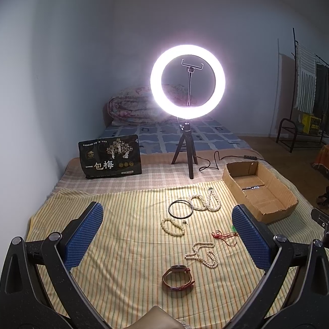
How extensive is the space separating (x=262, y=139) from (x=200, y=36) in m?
1.586

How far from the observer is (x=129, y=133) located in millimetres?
1063

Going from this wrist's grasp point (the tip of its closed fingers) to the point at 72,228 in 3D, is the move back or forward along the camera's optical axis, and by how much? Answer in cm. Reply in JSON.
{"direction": "back", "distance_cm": 5.7}

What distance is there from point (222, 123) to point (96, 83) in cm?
154.2

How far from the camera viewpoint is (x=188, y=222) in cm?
39.3

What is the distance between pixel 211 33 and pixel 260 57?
732mm

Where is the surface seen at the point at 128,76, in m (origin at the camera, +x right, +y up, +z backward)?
(-0.381, 0.922, -1.430)

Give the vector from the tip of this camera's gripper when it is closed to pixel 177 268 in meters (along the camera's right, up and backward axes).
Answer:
(0.025, -0.179, -0.132)

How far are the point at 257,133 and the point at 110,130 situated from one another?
1964mm

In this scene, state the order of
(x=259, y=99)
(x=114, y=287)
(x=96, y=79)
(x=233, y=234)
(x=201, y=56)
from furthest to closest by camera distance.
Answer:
(x=259, y=99) > (x=96, y=79) > (x=201, y=56) > (x=233, y=234) > (x=114, y=287)

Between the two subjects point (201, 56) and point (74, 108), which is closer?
point (201, 56)

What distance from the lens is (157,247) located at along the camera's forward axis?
12.89 inches

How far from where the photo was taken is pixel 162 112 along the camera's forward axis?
49.17 inches

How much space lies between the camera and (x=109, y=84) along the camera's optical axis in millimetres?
1309

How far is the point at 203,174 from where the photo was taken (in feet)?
1.940

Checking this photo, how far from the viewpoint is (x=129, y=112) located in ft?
3.935

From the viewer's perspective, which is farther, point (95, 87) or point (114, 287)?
point (95, 87)

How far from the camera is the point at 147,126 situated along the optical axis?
3.999 feet

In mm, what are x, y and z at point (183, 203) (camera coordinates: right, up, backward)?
(58, -116, -461)

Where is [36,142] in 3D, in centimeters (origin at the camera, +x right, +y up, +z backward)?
(-44.7, 7.3, -40.5)

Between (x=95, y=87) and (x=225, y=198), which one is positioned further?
(x=95, y=87)

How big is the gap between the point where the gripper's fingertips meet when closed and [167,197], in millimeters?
357

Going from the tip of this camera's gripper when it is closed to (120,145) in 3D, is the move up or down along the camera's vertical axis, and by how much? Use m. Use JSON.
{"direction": "up", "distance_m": 0.101}

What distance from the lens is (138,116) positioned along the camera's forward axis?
4.032ft

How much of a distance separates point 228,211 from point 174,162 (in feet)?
1.075

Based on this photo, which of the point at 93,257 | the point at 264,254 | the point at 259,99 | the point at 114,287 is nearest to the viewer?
the point at 264,254

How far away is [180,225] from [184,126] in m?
0.342
